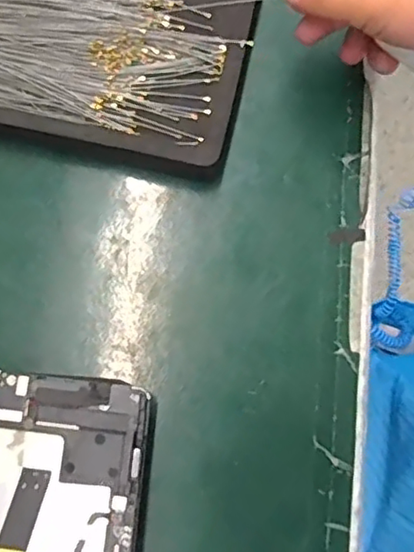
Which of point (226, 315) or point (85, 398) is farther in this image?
point (226, 315)

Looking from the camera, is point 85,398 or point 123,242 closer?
point 85,398

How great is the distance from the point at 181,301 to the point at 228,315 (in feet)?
0.087

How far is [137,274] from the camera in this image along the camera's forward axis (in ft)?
1.059

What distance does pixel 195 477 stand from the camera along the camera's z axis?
305 mm

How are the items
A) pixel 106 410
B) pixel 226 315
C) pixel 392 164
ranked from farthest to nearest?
pixel 392 164 > pixel 226 315 > pixel 106 410

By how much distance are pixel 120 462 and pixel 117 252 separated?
0.109 meters

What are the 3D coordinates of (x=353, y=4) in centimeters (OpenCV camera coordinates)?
(7.1, -13.2, 28.1)

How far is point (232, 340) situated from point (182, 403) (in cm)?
4.1

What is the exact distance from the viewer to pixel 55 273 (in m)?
0.321

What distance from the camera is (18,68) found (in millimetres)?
323

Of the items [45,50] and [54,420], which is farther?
[45,50]

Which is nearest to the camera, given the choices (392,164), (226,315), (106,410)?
(106,410)

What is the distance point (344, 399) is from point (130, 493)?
11.6cm

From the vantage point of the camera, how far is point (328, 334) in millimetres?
321

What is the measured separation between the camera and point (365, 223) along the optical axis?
33.5 cm

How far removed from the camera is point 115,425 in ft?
0.911

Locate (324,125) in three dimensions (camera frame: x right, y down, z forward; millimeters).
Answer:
(69, -90, 349)

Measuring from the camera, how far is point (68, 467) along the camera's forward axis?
0.273 meters

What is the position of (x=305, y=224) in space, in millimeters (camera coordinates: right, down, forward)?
(54, -29, 334)

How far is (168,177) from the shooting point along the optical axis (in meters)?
0.331

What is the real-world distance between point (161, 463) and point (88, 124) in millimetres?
183

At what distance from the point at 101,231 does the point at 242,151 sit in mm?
95
